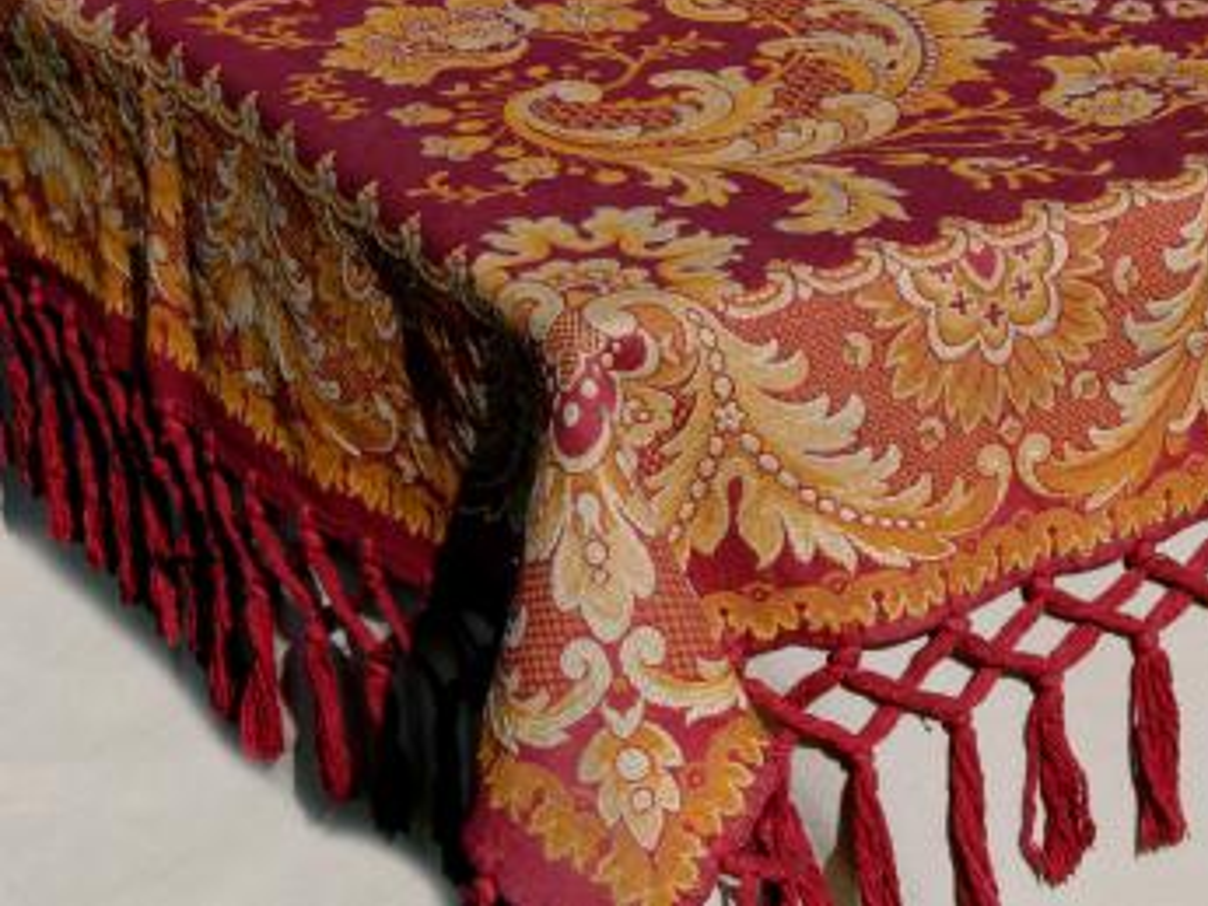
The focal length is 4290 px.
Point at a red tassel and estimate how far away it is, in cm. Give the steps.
Pixel: (50, 425)
Edge pixels: (33, 285), (64, 540)
Span in the image = √((64 - 33)² + (540 - 285)²) = 257 px
Actual span ≈ 13.0 cm
Depth = focal length · actual span / span in the image = 4290 · 13.0 / 257 = 217.0 cm
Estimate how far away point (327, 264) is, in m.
1.833
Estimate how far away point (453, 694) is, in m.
1.818
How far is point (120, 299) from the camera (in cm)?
204.2
